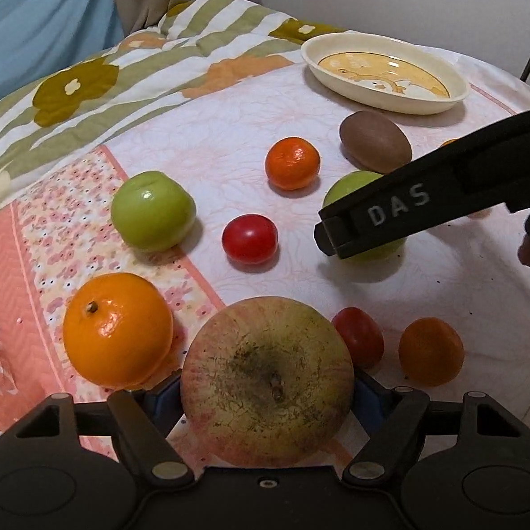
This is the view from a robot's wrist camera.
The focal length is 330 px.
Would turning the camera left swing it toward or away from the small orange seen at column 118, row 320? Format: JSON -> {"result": "toward"}
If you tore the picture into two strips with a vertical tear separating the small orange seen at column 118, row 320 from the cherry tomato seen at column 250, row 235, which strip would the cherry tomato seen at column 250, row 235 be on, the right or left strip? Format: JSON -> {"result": "right"}
